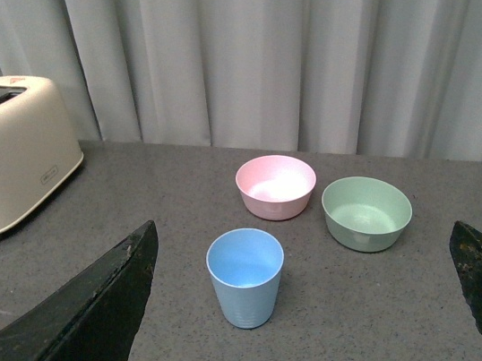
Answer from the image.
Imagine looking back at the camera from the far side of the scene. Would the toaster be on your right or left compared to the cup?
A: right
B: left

A: right

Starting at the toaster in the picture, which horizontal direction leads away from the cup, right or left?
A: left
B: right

A: left

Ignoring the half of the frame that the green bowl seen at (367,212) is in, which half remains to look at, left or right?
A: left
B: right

A: left

